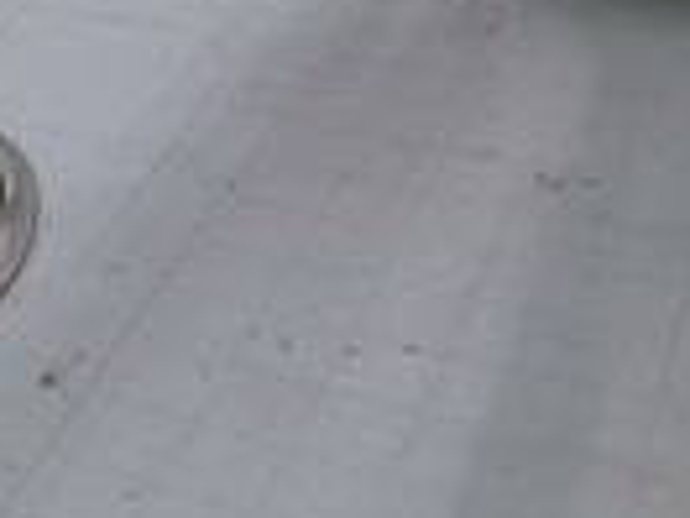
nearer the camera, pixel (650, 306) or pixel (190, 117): pixel (650, 306)
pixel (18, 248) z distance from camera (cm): 32
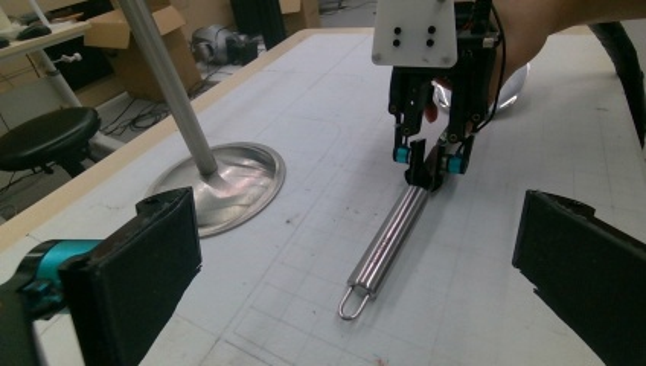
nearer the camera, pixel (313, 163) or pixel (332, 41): pixel (313, 163)
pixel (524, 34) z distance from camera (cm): 23
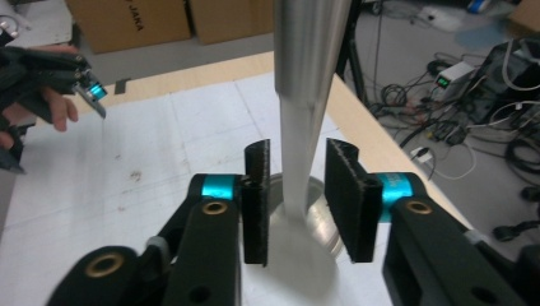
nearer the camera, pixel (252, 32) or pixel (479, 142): pixel (479, 142)
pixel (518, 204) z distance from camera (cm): 119
